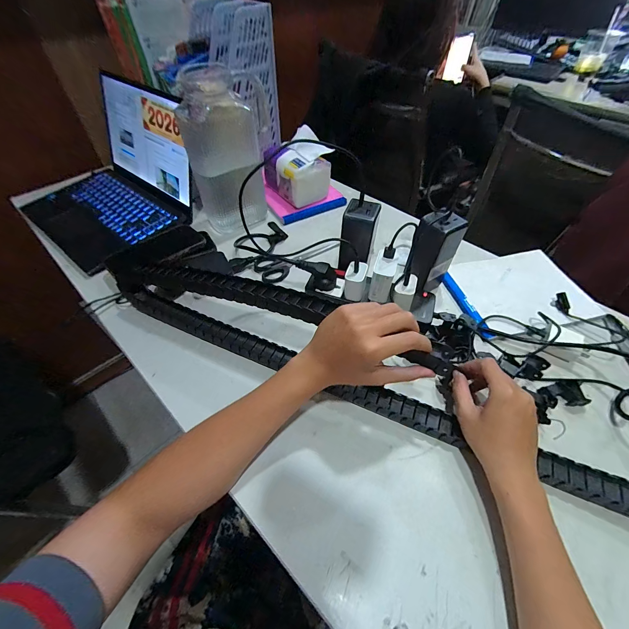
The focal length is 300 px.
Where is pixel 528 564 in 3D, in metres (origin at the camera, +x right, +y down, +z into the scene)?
(0.186, 0.217, 0.261)

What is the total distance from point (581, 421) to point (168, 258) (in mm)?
664

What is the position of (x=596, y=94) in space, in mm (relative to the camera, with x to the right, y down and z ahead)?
(1134, -888, 1209)

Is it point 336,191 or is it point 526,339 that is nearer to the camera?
point 526,339

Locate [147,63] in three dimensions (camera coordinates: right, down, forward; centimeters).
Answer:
(-35.9, -53.7, 64.4)

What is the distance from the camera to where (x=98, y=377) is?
51.62 inches

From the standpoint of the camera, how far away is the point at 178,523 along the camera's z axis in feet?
0.963

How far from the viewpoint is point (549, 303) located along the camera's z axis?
497mm

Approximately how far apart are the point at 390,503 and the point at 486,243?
2.785 ft

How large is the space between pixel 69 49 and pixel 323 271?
857 mm

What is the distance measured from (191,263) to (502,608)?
605 mm

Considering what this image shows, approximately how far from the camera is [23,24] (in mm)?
620

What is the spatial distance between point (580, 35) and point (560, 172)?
1.358 meters

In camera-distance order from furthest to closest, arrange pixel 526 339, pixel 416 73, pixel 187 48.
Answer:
1. pixel 416 73
2. pixel 187 48
3. pixel 526 339

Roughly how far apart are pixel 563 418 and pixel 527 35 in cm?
219.5

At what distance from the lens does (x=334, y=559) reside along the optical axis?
29.3 centimetres

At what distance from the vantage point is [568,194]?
0.725 metres

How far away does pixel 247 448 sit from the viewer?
0.311 metres

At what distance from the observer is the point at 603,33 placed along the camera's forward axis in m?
1.323

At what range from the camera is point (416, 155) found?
3.047 ft

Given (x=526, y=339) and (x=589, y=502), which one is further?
(x=526, y=339)

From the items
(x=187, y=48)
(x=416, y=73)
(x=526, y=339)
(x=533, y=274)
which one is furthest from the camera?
(x=416, y=73)

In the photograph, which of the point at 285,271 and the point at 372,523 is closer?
the point at 372,523
